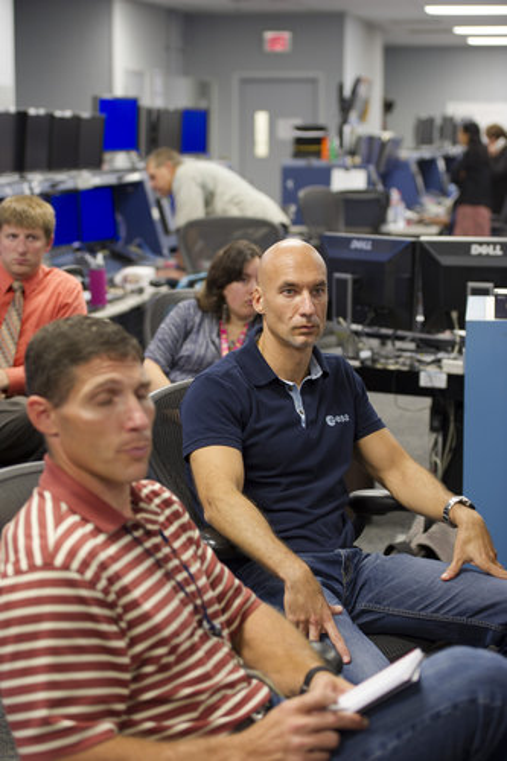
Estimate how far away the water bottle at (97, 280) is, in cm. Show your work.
Opposite edges: (96, 254), (100, 308)
Actual size ≈ 25.1 cm
Size in the image = √((100 − 96)² + (308 − 254)²) = 54 px
Focal length ≈ 1090 px
Distance = focal length × actual size ÷ size in the image = 1090 × 25.1 ÷ 54 = 506.6 cm
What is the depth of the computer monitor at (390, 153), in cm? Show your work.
Opposite edges: (393, 135), (383, 174)
Actual size ≈ 40.7 cm
Size in the image = √((393 − 383)² + (174 − 135)²) = 40 px
Distance = focal length × actual size ÷ size in the image = 1090 × 40.7 ÷ 40 = 1109.1 cm
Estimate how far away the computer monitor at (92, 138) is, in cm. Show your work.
Opposite edges: (91, 115), (90, 169)
Actual size ≈ 30.3 cm
Size in the image = √((91 − 90)² + (169 − 115)²) = 54 px
Distance = focal length × actual size ÷ size in the image = 1090 × 30.3 ÷ 54 = 611.6 cm
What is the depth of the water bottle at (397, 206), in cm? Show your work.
Opposite edges: (396, 188), (396, 229)
Actual size ≈ 35.9 cm
Size in the image = 229 − 188 = 41 px
Distance = focal length × actual size ÷ size in the image = 1090 × 35.9 ÷ 41 = 954.4 cm
